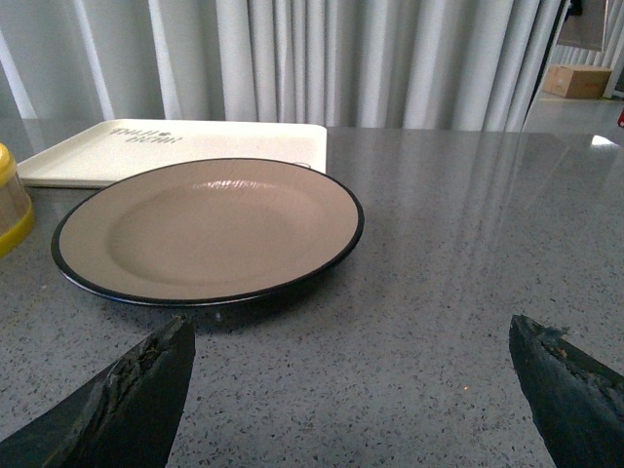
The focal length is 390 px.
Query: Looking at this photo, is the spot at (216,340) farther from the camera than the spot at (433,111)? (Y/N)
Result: N.
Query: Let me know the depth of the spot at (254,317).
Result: About 268 millimetres.
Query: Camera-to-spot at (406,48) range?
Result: About 677 millimetres.
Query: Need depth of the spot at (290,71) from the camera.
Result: About 668 millimetres.
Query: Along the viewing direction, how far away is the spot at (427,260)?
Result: About 336 millimetres.
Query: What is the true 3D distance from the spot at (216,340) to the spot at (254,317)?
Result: About 31 millimetres.
